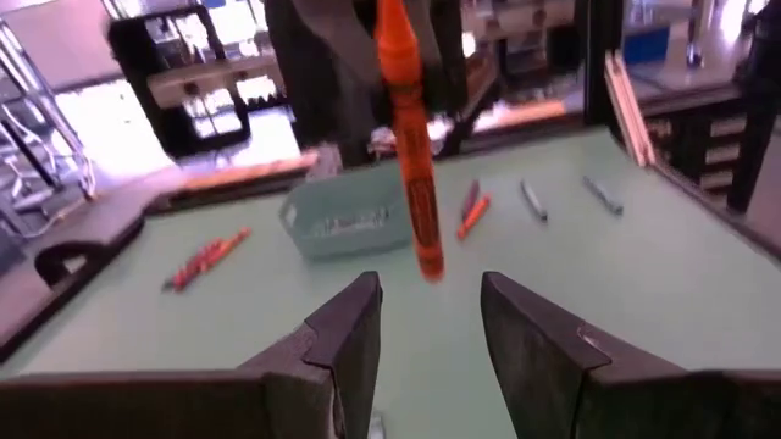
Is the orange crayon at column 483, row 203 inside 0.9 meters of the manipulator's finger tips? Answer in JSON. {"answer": true}
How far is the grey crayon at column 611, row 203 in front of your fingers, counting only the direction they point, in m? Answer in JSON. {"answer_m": 0.303}
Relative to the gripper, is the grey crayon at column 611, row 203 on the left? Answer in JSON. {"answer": false}
